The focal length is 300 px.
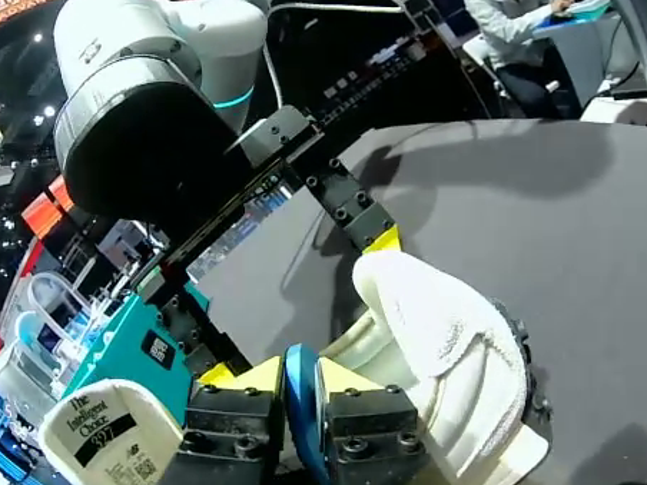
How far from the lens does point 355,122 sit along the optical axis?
88.27 inches

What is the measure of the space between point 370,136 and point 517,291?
724 mm

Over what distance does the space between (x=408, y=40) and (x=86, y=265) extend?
614.9cm

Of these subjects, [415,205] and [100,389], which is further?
[415,205]

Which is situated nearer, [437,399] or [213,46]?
[437,399]

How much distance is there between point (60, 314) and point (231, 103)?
5875mm

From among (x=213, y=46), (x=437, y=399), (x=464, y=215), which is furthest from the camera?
(x=464, y=215)

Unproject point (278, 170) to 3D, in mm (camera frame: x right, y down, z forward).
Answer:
(-22, -35, 146)

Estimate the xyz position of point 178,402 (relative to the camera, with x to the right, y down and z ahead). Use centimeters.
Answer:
(-19.7, 21.8, 33.6)

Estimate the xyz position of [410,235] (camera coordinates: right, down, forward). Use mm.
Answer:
(95, -8, 325)

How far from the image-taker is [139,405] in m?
0.10

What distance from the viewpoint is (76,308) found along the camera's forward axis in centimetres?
403.8

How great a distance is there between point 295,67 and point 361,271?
2418mm

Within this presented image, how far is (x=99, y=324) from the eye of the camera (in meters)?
4.04

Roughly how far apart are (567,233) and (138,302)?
54.9 cm

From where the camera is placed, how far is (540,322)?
0.488 feet

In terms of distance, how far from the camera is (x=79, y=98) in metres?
0.07

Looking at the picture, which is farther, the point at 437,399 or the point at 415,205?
the point at 415,205

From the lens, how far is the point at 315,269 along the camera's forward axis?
1.376 feet

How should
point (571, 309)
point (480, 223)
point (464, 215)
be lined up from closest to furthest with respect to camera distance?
point (571, 309) → point (480, 223) → point (464, 215)

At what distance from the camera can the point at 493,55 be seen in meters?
1.12

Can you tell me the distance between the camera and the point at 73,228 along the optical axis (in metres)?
4.49

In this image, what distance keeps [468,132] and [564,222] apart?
0.28m
